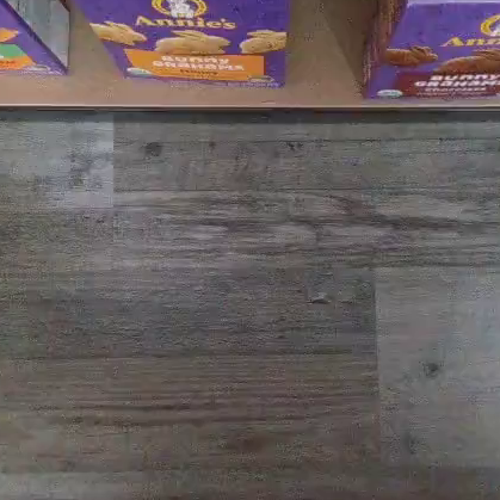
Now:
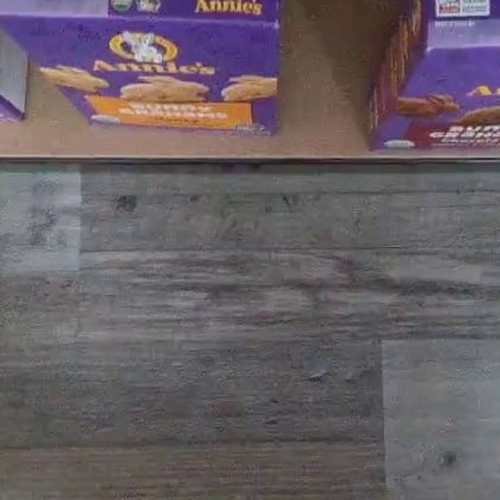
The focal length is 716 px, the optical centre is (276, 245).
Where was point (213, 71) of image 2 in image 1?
[234, 25]
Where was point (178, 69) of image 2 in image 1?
[205, 24]
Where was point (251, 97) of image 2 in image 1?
[264, 49]
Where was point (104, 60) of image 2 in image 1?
[145, 16]
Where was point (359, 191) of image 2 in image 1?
[356, 139]
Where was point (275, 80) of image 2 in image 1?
[284, 35]
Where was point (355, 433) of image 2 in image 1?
[351, 347]
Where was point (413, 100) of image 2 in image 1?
[399, 51]
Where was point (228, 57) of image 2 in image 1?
[247, 14]
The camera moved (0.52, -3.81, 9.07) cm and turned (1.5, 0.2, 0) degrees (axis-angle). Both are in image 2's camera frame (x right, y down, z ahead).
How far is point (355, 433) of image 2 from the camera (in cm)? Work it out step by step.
Match in image 1: (351, 347)
Lens distortion: small
Corrected for the turn = (351, 347) rotated by (-1.5, -0.2, 0) degrees = (349, 366)
Disparity in y = 366 - 433 = -67 px
Pixels from centre = 366 - 245 = 121 px
Depth = (focal length * move down - pixels from centre * move ahead) / disparity = (716 * (-3.81) - 121 * 9.07) / (-67) = (-2727.96 - 1097.47) / (-67) = -3825.43 / (-67) = 57.1 cm
